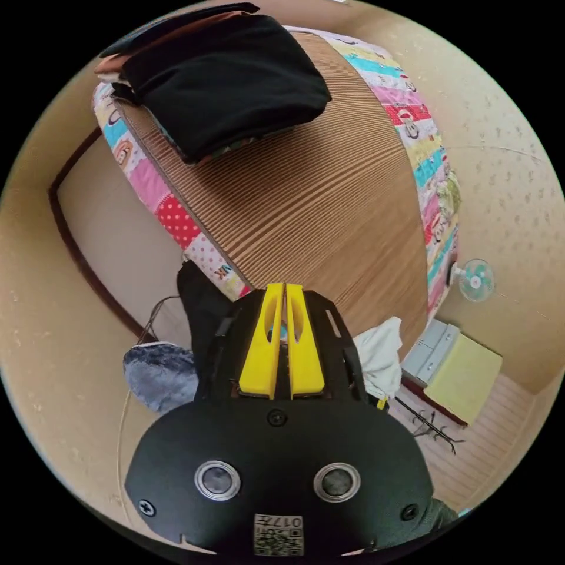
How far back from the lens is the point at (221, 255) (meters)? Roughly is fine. 0.31 meters
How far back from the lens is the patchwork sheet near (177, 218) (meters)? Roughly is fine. 0.26 meters
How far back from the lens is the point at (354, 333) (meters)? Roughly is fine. 0.59 meters
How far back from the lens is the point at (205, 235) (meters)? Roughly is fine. 0.28 meters
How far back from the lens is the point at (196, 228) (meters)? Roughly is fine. 0.27 meters
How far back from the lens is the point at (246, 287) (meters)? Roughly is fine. 0.34 meters
